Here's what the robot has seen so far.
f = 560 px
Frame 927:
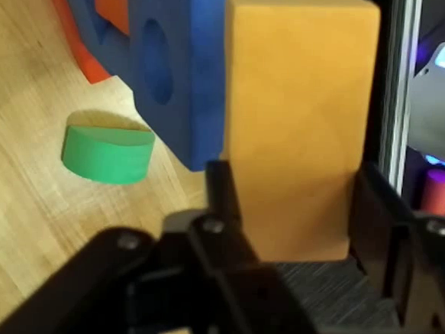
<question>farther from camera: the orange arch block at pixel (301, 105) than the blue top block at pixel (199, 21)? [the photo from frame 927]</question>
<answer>no</answer>
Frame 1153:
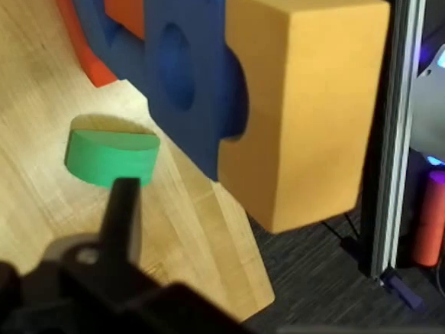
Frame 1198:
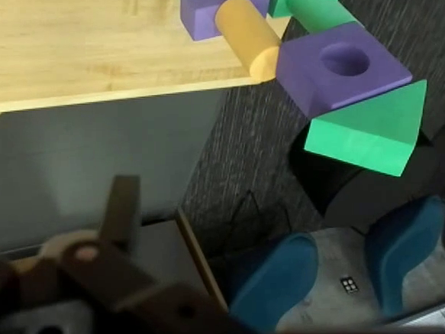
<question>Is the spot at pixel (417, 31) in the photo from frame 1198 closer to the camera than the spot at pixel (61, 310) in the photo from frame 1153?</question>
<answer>no</answer>
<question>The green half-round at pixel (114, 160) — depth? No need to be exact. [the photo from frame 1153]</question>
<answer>around 0.46 m</answer>
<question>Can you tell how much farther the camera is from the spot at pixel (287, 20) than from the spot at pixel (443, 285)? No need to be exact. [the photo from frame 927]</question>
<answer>around 0.05 m</answer>
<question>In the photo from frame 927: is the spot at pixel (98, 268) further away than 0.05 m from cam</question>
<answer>yes</answer>
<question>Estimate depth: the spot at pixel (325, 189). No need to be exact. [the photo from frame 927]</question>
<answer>around 0.17 m</answer>
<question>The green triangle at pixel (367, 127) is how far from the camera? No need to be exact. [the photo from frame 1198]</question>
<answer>around 0.40 m</answer>
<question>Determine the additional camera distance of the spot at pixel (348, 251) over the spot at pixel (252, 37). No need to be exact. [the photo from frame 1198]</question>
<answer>around 3.61 m</answer>
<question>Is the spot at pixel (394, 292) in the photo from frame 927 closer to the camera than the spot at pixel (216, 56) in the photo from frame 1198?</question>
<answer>yes</answer>
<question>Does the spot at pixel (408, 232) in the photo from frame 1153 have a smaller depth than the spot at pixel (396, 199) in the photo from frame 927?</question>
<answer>no</answer>
